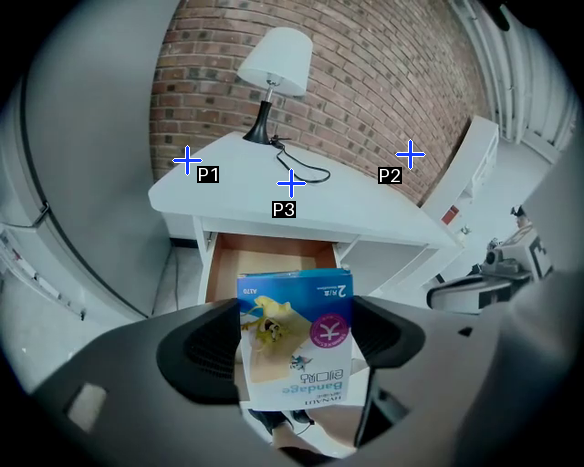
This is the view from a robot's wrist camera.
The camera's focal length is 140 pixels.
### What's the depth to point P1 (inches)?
6.5

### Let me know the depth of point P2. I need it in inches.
30.2

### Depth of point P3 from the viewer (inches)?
8.3

